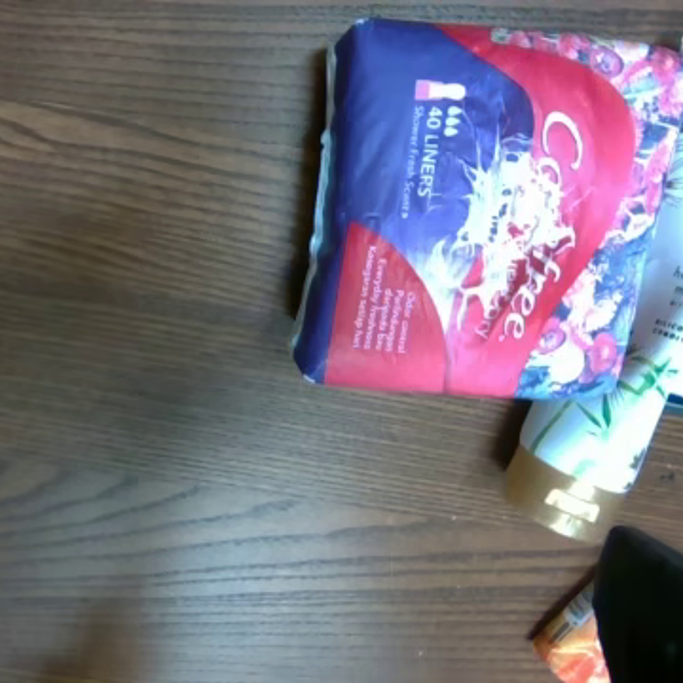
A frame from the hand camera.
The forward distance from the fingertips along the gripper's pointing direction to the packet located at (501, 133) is 14.8 cm.
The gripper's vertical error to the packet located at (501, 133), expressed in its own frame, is 4.4 cm up.
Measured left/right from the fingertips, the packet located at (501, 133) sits 8.2 cm right.
